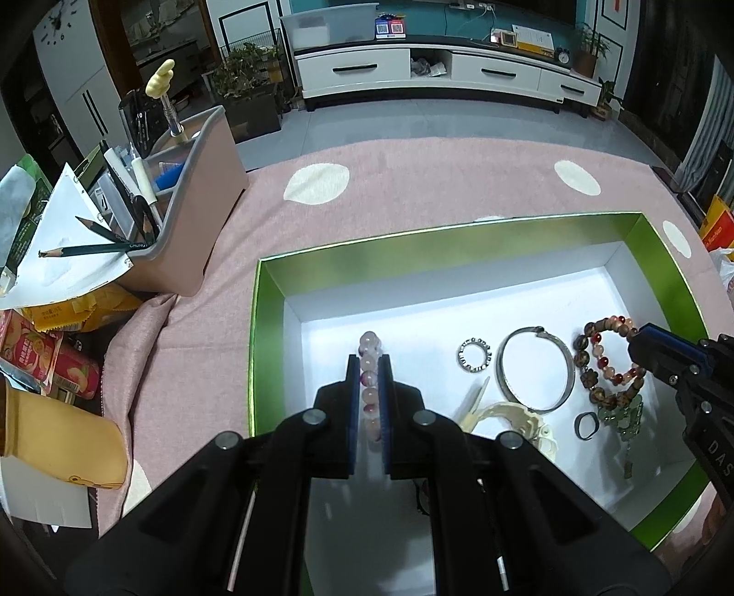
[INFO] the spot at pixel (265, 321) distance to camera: 12.8cm
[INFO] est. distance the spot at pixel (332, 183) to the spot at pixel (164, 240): 17.2cm
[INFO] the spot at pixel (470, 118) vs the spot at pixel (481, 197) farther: the spot at pixel (470, 118)
